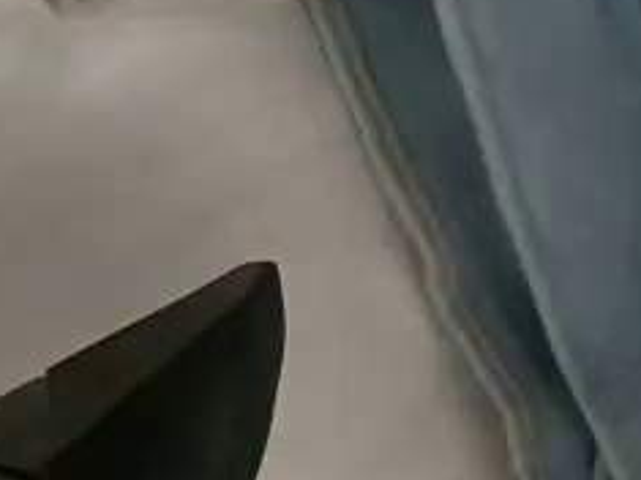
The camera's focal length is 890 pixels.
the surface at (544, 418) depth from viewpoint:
15.0 cm
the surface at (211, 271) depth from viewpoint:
13.5 cm
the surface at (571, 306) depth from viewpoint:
12.5 cm
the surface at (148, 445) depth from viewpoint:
7.8 cm
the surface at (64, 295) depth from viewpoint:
12.7 cm
